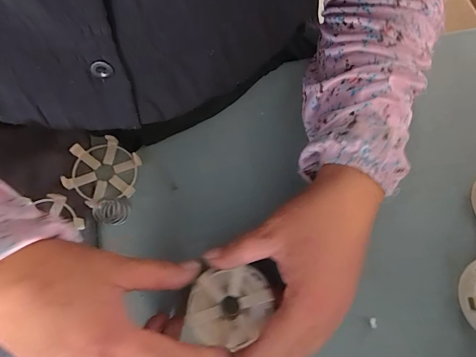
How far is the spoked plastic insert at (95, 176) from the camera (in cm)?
29.3
